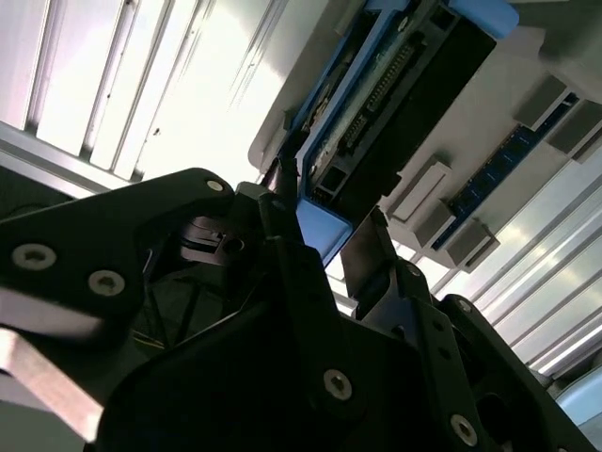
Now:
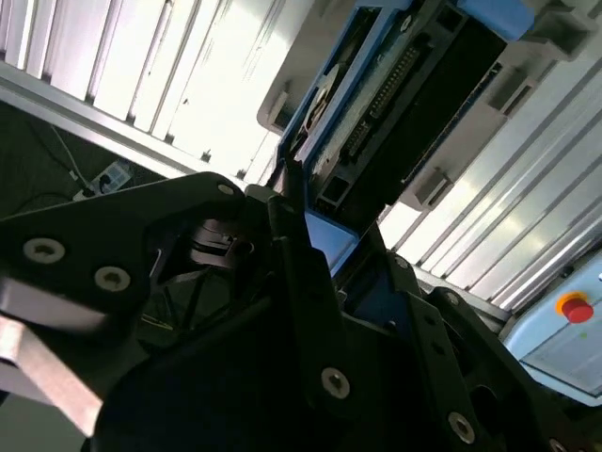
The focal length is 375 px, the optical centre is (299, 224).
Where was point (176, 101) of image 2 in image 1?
[144, 130]
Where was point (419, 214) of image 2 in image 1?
[450, 269]
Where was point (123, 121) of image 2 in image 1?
[76, 156]
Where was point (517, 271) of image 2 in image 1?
[566, 332]
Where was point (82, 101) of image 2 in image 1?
[21, 130]
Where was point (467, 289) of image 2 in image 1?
hidden
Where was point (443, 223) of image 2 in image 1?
[480, 278]
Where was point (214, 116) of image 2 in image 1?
[195, 150]
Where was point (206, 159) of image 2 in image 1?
hidden
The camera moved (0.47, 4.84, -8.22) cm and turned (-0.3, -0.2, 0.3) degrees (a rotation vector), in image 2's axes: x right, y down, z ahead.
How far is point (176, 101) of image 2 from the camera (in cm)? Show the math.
Same point in image 1: (144, 130)
Lens distortion: small
Without the rotation = (144, 130) rotated by (0.3, 0.2, -0.3) degrees = (145, 129)
Parallax in x = 145 − 176 = -31 px
Pixels from centre = 145 − 299 = -154 px
Depth = (focal length × move right − pixels from centre × move ahead) / parallax = (375 × 0.47 − (-154) × (-8.22)) / (-31) = (176.25 − 1265.88) / (-31) = -1089.63 / (-31) = 35.1 cm
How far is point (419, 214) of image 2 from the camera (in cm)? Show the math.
Same point in image 1: (450, 269)
Lens distortion: small
Without the rotation = (450, 269) rotated by (0.3, 0.2, -0.3) degrees = (452, 266)
Parallax in y = 266 − 214 = 52 px
Pixels from centre = 266 − 224 = 42 px
Depth = (focal length × move down − pixels from centre × move ahead) / parallax = (375 × 4.84 − 42 × (-8.22)) / 52 = (1815 − (-345.24)) / 52 = 2160.24 / 52 = 41.5 cm
